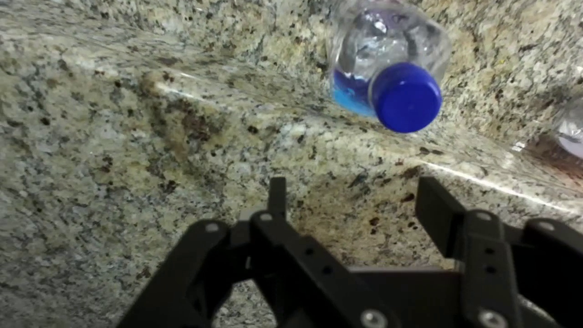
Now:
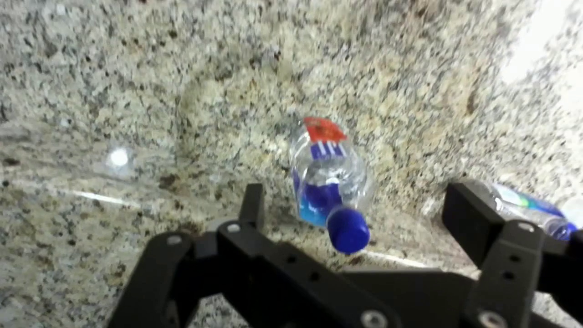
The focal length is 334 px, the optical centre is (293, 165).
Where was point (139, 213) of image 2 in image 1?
[117, 82]
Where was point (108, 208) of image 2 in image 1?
[77, 73]
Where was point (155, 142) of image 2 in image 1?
[160, 25]
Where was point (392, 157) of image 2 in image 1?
[472, 52]
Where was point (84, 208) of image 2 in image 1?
[49, 71]
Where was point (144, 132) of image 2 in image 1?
[146, 11]
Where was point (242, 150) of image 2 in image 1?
[267, 37]
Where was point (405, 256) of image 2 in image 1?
[485, 174]
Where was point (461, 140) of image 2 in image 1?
[581, 25]
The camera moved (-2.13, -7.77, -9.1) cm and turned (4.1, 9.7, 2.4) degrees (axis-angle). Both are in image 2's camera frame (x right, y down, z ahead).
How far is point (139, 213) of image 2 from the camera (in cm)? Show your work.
Match in image 1: (117, 82)
Lens distortion: small
Without the rotation = (117, 82) rotated by (-4.1, -9.7, -2.4) degrees = (37, 108)
Parallax in y = 108 − 213 = -105 px
Pixels from centre = 108 − 165 = -57 px
Depth = (focal length × move down − pixels from centre × move ahead) / parallax = (334 × (-7.77) − (-57) × (-9.1)) / (-105) = (-2595.18 − 518.7) / (-105) = -3113.88 / (-105) = 29.7 cm
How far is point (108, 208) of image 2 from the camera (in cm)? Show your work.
Match in image 1: (77, 73)
Lens distortion: small
Without the rotation = (77, 73) rotated by (-4.1, -9.7, -2.4) degrees = (-13, 99)
Parallax in x = -13 − 108 = -121 px
Pixels from centre = -13 − 293 = -306 px
Depth = (focal length × move right − pixels from centre × move ahead) / parallax = (334 × (-2.13) − (-306) × (-9.1)) / (-121) = (-711.42 − 2784.6) / (-121) = -3496.02 / (-121) = 28.9 cm
